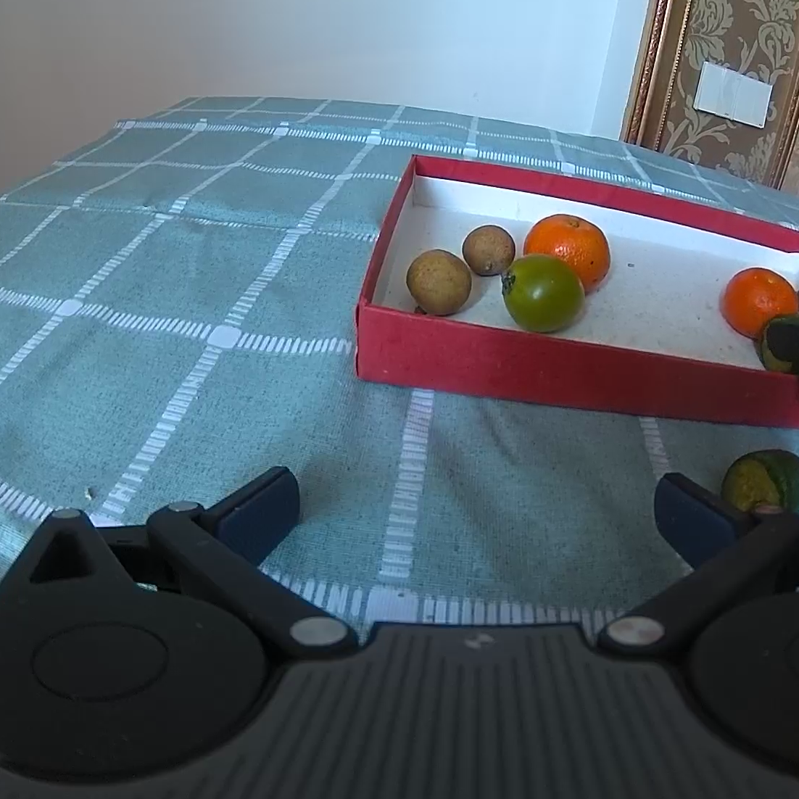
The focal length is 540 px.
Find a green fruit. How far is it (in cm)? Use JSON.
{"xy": [542, 290], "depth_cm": 22.7}
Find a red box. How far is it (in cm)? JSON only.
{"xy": [700, 372], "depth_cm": 19.2}
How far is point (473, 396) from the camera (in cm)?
20.8
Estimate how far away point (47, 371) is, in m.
0.172
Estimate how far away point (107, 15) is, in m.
0.573
